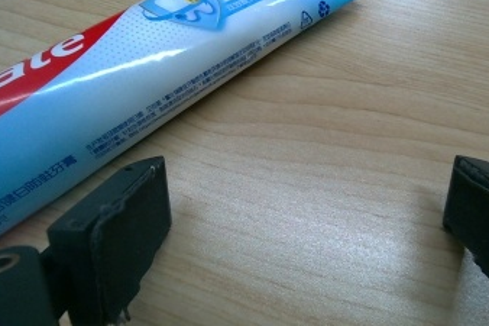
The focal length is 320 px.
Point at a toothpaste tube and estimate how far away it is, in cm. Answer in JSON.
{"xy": [77, 102], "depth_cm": 9.0}
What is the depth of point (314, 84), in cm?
12.7
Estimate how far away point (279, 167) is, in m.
0.111
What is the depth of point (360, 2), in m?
0.149
